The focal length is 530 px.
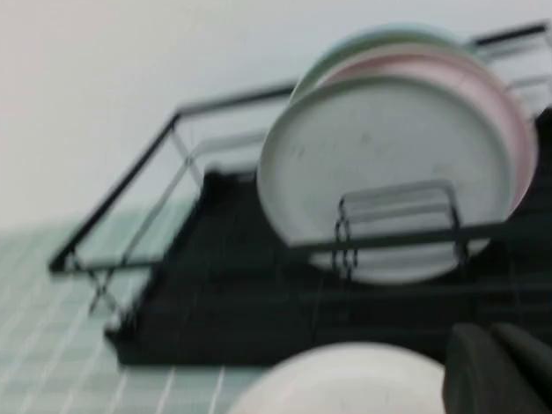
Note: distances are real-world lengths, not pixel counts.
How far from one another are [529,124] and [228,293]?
286 millimetres

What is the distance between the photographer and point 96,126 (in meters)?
0.690

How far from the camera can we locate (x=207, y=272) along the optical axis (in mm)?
531

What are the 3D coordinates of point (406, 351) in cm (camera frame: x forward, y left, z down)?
(38.3, -9.3, 10.3)

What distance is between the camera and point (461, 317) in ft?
1.274

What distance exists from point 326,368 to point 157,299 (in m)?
0.209

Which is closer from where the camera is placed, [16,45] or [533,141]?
[533,141]

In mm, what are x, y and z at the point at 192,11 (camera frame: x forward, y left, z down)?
(572, 89, -209)

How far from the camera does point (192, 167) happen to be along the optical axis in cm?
67.9

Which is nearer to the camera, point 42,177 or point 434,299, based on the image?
point 434,299

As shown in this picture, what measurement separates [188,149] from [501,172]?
15.24 inches

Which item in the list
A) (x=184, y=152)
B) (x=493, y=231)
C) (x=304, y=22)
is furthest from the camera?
(x=184, y=152)

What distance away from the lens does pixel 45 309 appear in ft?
1.959

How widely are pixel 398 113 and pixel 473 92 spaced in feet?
0.173

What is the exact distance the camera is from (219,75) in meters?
0.608

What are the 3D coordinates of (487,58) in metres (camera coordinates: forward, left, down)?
(0.521, -0.203, -0.143)

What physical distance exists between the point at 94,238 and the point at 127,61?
0.755 feet

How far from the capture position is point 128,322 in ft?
1.659

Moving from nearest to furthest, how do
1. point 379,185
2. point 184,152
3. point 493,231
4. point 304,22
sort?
point 493,231, point 379,185, point 304,22, point 184,152

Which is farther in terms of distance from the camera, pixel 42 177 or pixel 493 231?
pixel 42 177

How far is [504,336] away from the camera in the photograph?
0.342 feet

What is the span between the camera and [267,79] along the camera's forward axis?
0.598 meters

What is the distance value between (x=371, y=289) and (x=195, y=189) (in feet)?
1.087
